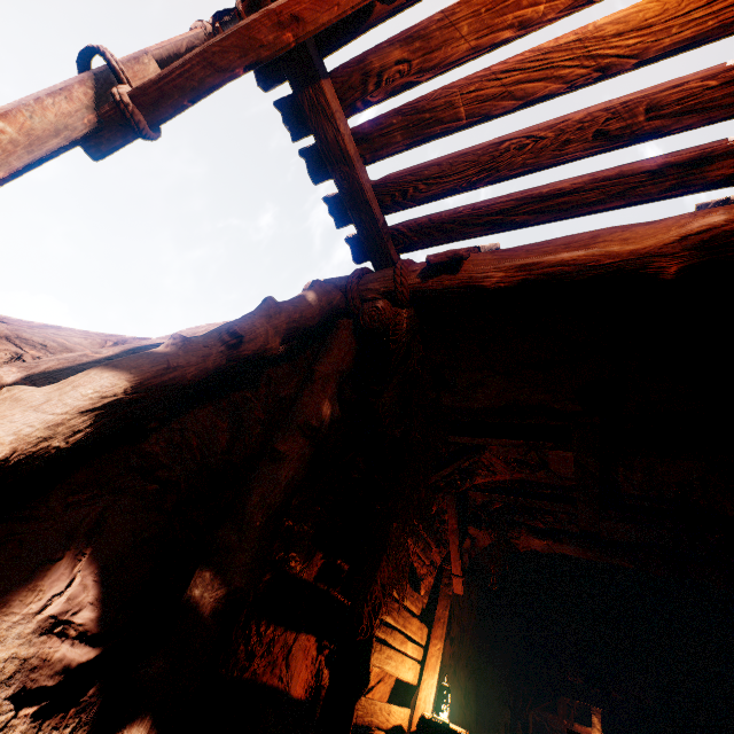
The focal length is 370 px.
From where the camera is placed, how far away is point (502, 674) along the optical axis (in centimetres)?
1107

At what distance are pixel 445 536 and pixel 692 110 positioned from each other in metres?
6.09

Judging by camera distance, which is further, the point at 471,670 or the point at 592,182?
the point at 471,670

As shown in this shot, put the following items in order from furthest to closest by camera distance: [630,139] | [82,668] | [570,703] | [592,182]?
[570,703] → [592,182] → [630,139] → [82,668]

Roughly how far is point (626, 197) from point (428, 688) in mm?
6507

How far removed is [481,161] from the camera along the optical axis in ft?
9.77

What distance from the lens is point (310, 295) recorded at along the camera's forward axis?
11.8ft

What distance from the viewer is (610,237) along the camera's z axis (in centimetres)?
274

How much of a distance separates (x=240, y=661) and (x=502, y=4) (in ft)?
17.3

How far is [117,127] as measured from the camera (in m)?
2.10

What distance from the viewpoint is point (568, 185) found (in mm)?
2893

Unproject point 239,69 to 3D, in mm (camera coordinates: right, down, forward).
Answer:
(-739, -1720, 2121)

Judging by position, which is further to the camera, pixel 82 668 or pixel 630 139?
pixel 630 139

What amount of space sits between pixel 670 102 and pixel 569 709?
1720 cm

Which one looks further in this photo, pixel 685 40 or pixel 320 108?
pixel 320 108

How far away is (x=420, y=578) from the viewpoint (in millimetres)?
5855

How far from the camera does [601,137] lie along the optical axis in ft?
8.58

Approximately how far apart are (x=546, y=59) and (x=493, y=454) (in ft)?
15.6

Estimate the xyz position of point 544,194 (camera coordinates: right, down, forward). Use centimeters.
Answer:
(144, -141, 299)

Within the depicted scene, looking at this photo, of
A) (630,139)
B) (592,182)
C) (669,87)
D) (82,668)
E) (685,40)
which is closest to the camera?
(82,668)

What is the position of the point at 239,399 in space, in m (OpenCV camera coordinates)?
(-1.06, 0.27, 3.05)

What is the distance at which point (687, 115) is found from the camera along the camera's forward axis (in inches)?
94.1

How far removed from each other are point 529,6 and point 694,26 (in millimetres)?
936
